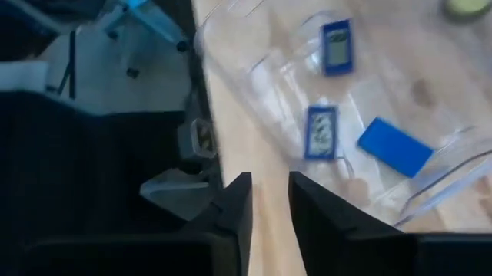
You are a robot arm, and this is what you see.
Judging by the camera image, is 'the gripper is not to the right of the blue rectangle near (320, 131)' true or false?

true

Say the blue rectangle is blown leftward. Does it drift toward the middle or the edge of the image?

the middle

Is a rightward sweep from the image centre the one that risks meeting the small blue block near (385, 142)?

yes

